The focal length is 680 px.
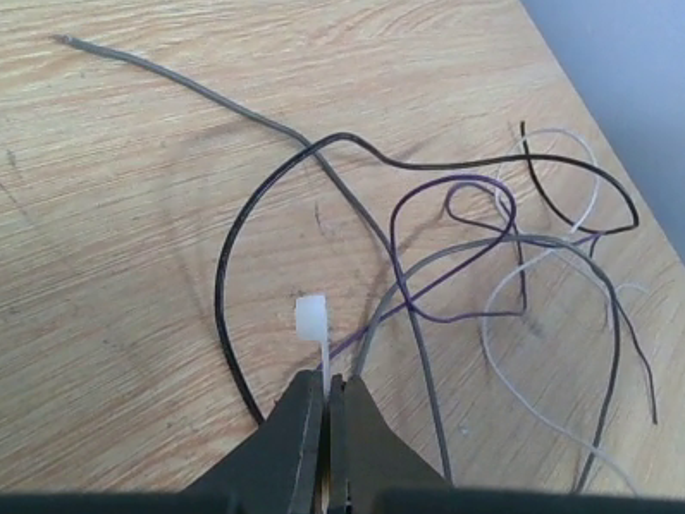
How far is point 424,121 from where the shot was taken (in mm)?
371

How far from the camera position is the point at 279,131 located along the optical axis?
27.8cm

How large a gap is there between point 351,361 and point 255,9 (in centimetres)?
16.5

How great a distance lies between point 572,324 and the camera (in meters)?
0.388

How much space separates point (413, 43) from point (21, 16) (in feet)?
0.807

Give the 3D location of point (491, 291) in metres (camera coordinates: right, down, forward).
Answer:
(0.074, 0.018, 0.339)

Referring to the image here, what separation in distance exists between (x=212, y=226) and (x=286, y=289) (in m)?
0.034

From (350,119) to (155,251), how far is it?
143 millimetres

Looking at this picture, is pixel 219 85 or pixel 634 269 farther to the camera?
pixel 634 269

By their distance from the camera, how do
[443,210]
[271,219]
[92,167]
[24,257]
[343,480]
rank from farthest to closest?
[443,210], [271,219], [92,167], [24,257], [343,480]

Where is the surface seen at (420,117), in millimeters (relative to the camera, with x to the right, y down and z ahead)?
(42, -74, 371)

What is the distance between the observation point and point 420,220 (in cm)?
32.3

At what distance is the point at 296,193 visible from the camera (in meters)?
0.267

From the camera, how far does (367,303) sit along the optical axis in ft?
0.875

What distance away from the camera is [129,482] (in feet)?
0.544

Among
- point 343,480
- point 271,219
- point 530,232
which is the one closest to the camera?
point 343,480

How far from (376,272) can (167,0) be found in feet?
0.439

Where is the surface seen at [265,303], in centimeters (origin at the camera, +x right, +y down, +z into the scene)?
(-2.6, 1.6, 22.8)

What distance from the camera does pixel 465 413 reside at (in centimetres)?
27.8

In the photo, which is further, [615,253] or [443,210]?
[615,253]

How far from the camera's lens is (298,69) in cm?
30.8

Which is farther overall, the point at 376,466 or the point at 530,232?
the point at 530,232

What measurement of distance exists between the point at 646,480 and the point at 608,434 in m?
0.038
